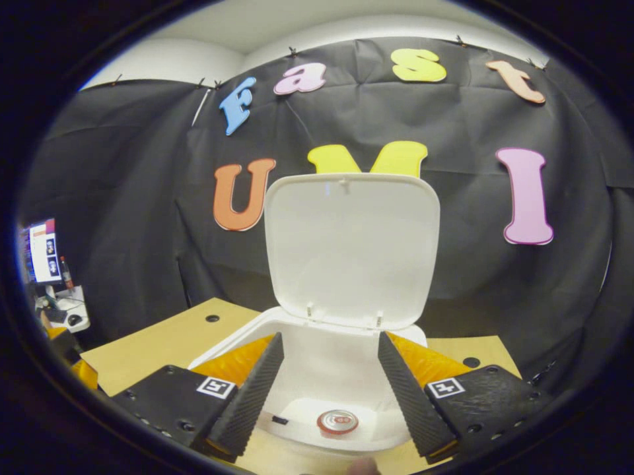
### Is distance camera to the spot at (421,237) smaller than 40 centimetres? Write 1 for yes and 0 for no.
1

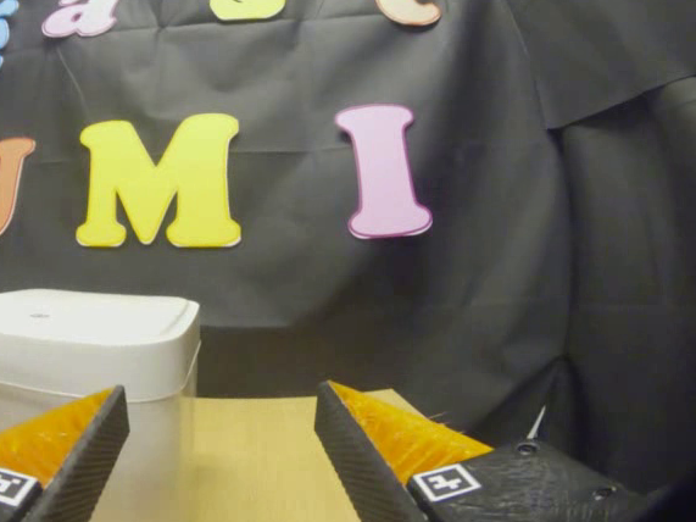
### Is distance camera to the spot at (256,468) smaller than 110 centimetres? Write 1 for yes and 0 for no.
1

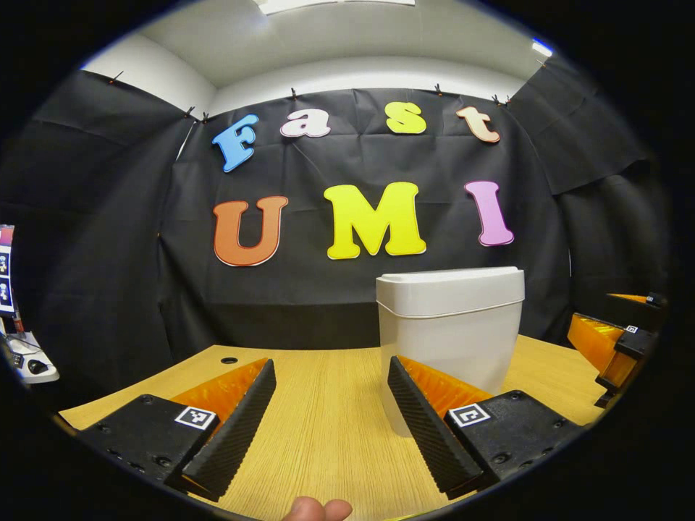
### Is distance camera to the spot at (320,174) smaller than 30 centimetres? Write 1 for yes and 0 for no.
0

